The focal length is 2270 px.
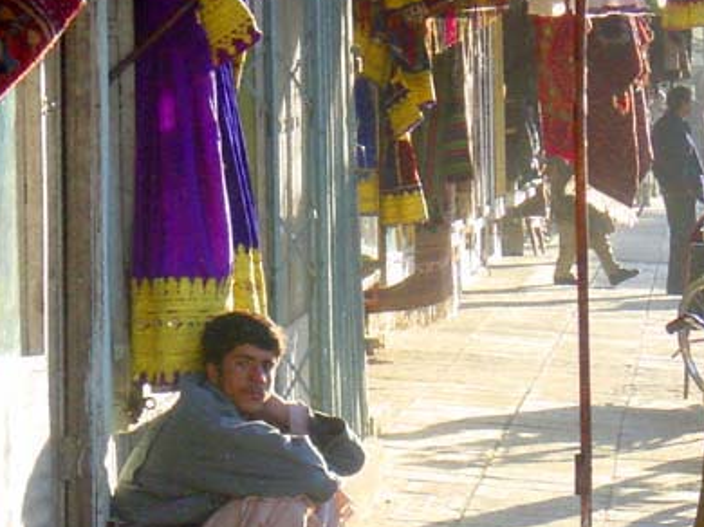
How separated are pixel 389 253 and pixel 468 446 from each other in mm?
4833

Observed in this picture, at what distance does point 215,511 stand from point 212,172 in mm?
1001

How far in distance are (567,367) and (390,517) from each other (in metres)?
5.28

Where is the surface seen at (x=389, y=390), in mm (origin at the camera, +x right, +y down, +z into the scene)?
(214, 735, 13110)

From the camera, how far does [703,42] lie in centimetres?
4256

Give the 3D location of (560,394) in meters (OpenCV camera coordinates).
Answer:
(1.22, 0.77, 13.35)

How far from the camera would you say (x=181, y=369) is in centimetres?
645

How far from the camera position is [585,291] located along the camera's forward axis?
380 centimetres

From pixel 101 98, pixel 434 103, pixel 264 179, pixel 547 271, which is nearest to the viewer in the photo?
pixel 101 98

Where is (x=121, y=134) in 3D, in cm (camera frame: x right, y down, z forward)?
(-66, -37, 650)

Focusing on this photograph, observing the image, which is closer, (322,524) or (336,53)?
(322,524)

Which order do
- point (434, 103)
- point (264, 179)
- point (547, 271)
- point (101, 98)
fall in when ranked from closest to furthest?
point (101, 98)
point (264, 179)
point (434, 103)
point (547, 271)

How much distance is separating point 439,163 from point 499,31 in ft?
17.4

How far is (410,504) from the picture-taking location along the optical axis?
9.78 meters

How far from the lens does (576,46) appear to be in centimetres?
373

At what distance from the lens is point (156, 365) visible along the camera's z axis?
645 centimetres

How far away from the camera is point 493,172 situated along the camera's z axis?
64.2 feet

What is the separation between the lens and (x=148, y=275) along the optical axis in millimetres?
6474

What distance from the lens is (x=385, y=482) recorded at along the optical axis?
10.2 meters

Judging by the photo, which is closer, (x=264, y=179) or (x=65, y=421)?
(x=65, y=421)

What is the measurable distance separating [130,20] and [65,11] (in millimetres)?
2140

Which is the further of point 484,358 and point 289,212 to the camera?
point 484,358

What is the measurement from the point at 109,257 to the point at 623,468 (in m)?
5.22
